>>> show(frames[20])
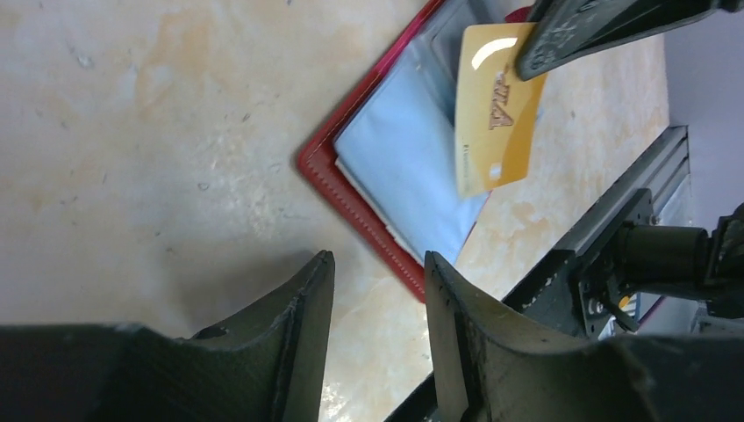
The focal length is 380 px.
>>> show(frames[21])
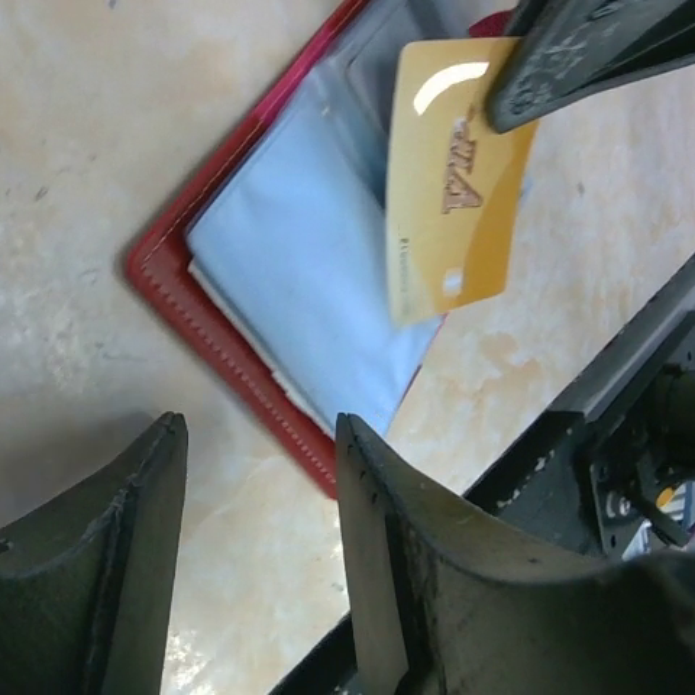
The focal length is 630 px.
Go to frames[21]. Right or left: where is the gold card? Right.
